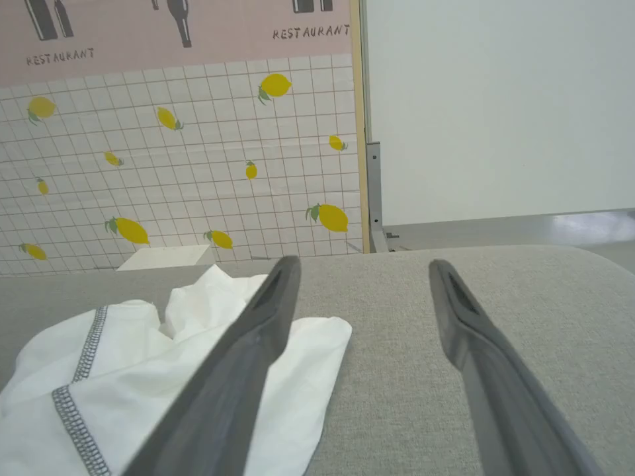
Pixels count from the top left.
| the spot at pixel (469, 80) camera depth | 914 mm |
| the spot at pixel (532, 203) z distance from camera | 1072 mm |
| the spot at pixel (87, 221) range from camera | 1021 mm |
